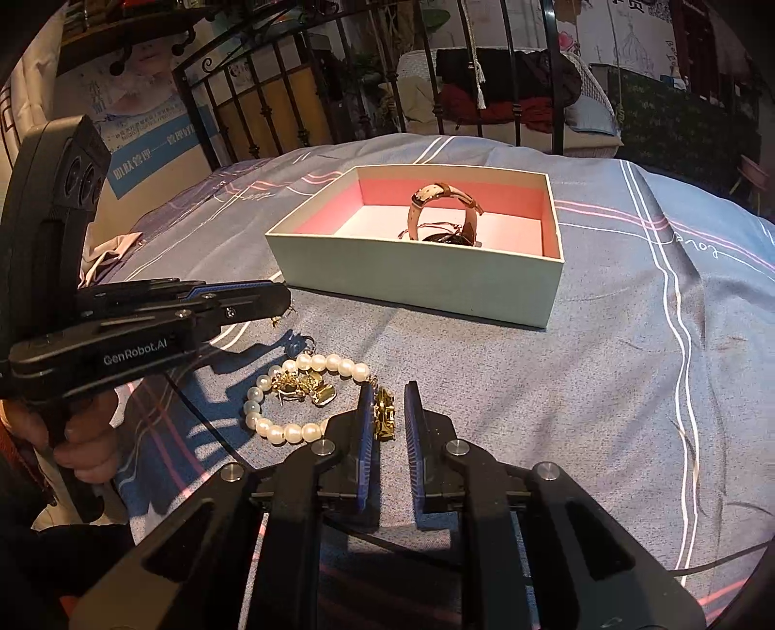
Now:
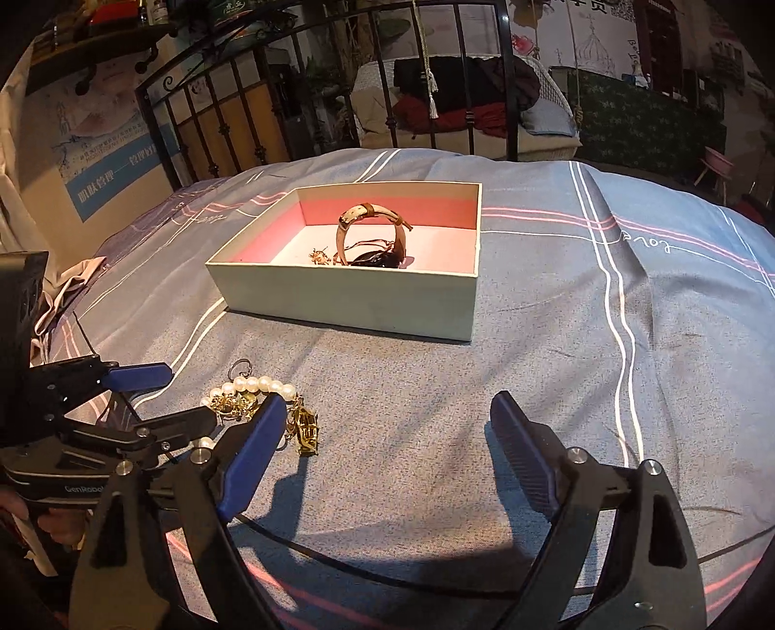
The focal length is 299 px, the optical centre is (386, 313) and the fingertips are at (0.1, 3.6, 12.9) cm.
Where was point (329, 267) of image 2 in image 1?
[407, 242]
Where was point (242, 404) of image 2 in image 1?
[306, 384]
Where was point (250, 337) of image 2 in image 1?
[312, 314]
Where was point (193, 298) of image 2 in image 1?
[245, 272]
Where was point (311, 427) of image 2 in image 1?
[389, 410]
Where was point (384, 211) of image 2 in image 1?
[459, 192]
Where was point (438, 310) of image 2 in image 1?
[519, 294]
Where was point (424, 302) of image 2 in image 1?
[507, 284]
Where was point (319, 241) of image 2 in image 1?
[381, 220]
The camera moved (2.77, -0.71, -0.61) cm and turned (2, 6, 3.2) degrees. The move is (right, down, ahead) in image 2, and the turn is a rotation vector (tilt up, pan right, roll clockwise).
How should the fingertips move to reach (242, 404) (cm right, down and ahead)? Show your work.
Same point in image 1: (306, 384)
Lens distortion: too large to triangulate
Depth by eye ≈ 15.7 cm
Right of the camera ≈ -8.5 cm
Down from the camera ≈ 5.4 cm
Offset = (right, down, depth) - fingertips = (-8.5, 5.4, 15.7) - (0.1, 3.6, 12.9) = (-8.6, 1.8, 2.8) cm
Between the fingers? no
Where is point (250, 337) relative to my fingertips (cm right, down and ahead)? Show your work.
Same point in image 1: (312, 314)
Lens distortion: too large to triangulate
Depth by eye ≈ 20.2 cm
Right of the camera ≈ -9.9 cm
Down from the camera ≈ 1.8 cm
Offset = (right, down, depth) - fingertips = (-9.9, 1.8, 20.2) - (0.1, 3.6, 12.9) = (-10.0, -1.8, 7.3) cm
Between the fingers? no
